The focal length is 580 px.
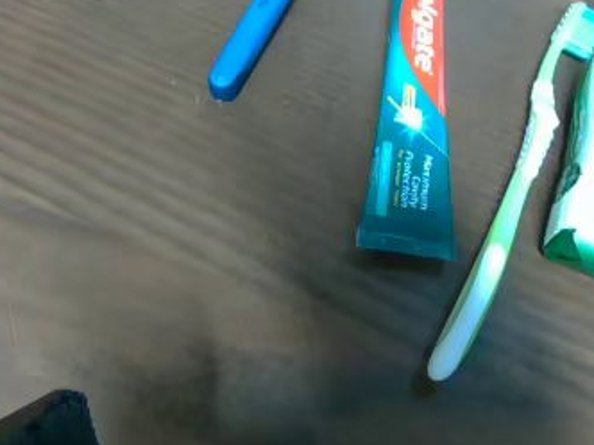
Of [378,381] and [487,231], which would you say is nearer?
[378,381]

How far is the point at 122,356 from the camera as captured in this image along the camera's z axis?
17.6cm

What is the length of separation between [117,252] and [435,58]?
0.435 ft

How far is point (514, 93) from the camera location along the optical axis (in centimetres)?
23.2

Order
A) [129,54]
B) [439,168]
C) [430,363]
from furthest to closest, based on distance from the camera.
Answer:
1. [129,54]
2. [439,168]
3. [430,363]

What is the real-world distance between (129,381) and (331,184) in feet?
0.298

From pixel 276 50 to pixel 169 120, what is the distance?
0.171ft

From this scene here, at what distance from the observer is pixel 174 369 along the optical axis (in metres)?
0.175

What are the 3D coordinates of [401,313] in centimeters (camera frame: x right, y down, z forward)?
(3.4, 3.0, 18.7)

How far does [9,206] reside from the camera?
0.637 feet

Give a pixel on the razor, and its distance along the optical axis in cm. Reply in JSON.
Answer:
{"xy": [271, 6], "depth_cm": 22.7}

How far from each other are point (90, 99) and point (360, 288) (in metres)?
0.117

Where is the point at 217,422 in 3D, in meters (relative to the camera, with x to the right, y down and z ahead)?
(-0.022, 0.057, 0.170)

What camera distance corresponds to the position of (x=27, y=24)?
227mm

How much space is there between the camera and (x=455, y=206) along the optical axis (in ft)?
0.675

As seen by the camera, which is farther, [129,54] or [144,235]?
[129,54]

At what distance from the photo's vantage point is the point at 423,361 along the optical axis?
0.181m

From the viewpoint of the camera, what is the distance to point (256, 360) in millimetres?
178
